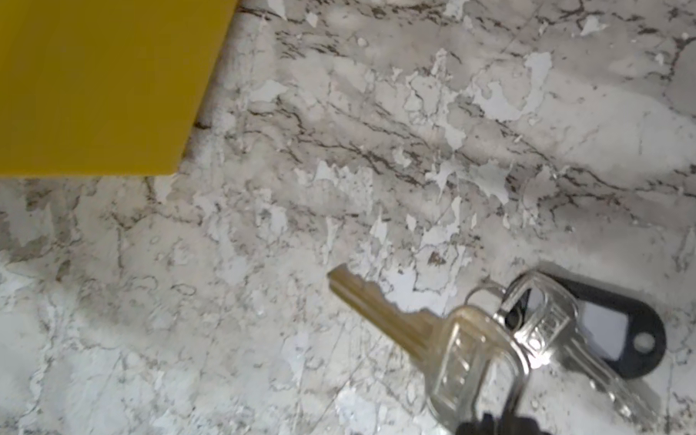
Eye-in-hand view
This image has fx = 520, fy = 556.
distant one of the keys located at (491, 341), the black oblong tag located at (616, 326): The black oblong tag.
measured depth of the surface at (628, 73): 137 millimeters.
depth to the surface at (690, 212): 132 millimeters.
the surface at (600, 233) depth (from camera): 144 millimeters.
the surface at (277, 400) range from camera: 191 millimeters.
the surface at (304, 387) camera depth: 186 millimeters.
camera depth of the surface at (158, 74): 167 millimeters.
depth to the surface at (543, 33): 147 millimeters.
